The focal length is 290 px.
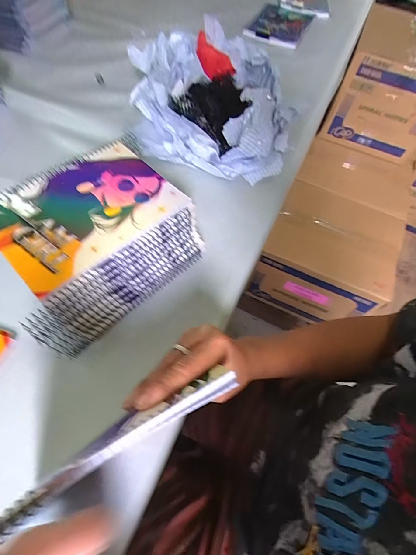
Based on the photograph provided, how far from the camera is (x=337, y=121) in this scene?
41.00 inches

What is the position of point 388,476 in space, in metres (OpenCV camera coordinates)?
(0.121, 0.133, 0.197)

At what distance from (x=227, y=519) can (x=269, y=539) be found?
0.548 feet

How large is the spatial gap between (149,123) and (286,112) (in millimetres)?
242

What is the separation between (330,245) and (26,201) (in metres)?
0.795

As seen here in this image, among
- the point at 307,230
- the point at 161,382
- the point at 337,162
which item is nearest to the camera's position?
the point at 161,382

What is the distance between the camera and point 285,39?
772 mm

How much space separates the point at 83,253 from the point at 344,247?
2.596ft

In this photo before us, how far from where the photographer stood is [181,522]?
15.16 inches

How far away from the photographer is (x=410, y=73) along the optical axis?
0.907 meters

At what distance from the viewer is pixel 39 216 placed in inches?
12.83

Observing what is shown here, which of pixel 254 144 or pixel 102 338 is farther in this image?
pixel 254 144

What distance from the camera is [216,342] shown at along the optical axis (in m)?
0.244

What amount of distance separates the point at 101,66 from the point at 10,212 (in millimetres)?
503

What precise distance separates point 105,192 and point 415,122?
1.073 m

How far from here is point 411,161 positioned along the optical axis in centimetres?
108.3

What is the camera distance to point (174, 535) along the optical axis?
0.377 m

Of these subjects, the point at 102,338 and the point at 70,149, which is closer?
the point at 102,338

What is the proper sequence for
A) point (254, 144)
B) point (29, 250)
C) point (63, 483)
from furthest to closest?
point (254, 144) → point (29, 250) → point (63, 483)

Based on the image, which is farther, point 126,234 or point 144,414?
point 126,234

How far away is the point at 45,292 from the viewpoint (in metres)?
0.283

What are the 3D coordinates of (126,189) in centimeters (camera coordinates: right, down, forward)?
(-9.9, -10.7, 35.7)

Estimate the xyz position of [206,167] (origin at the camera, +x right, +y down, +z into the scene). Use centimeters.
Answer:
(-0.2, -18.6, 50.0)
